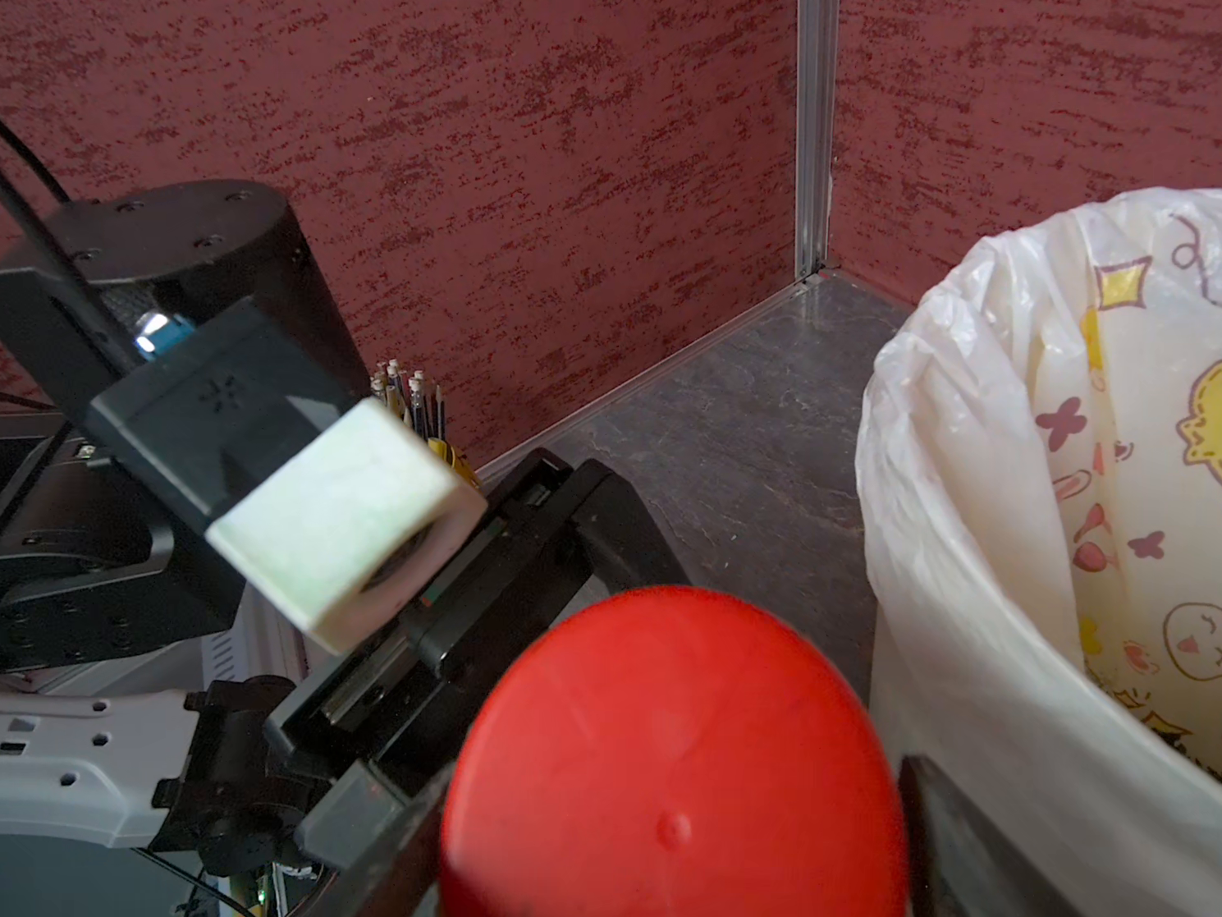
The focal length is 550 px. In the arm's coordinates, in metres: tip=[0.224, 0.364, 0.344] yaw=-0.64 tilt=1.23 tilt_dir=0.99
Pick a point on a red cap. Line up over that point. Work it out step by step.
Red cap: at (672, 836)
Going straight down, the gripper lands at: (685, 797)
Gap right in the picture ≈ 0.003 m
Gap up in the picture ≈ -0.012 m
Picture right, in the arm's axes = (cos(yaw), sin(yaw)) = (cos(-0.64), sin(-0.64)) = (0.802, -0.597)
Picture up, in the arm's axes = (-sin(yaw), cos(yaw)) = (0.597, 0.802)
Move = gap right · picture right + gap up · picture up = 0.003 · (0.802, -0.597) + (-0.012) · (0.597, 0.802) = (-0.005, -0.011) m
Target = tip + move = (0.224, 0.364) + (-0.005, -0.011) = (0.219, 0.353) m
Length of the move = √((-0.005)² + (-0.011)²) = 0.012 m
Already lined up (within 0.02 m)? 0.012 < 0.02, so yes
